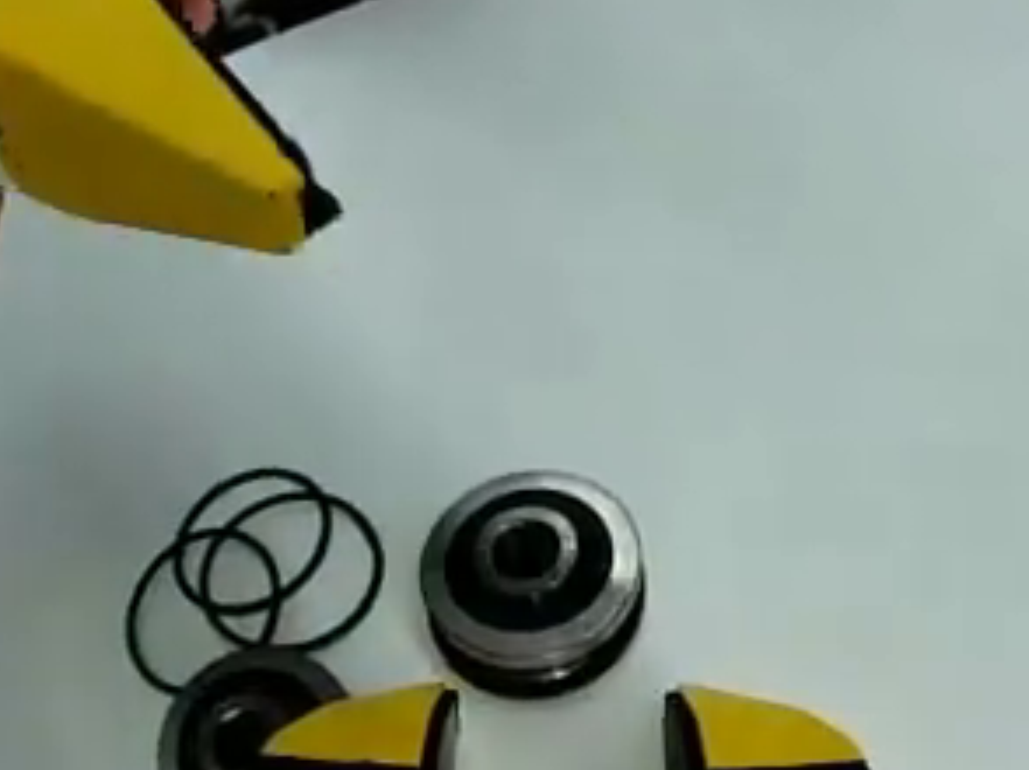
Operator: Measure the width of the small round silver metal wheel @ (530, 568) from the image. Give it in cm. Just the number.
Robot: 4.0
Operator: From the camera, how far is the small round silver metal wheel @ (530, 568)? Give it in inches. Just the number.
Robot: 5.2
